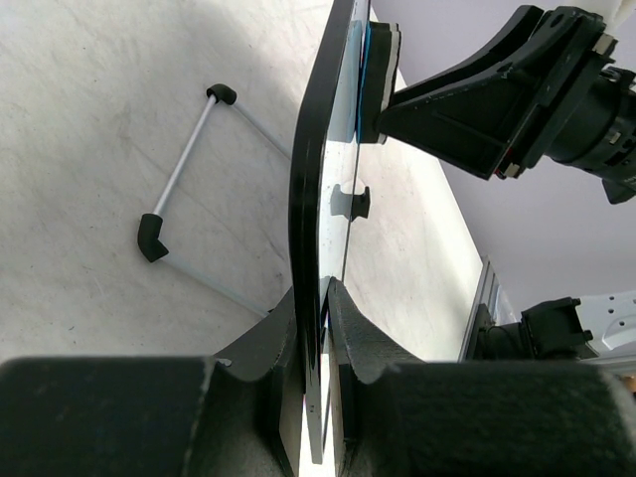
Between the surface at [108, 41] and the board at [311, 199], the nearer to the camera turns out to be the board at [311, 199].
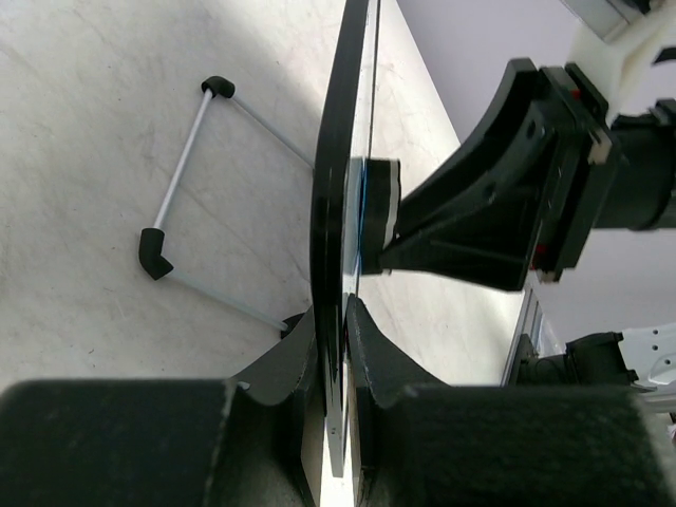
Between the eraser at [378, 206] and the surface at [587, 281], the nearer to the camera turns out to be the eraser at [378, 206].
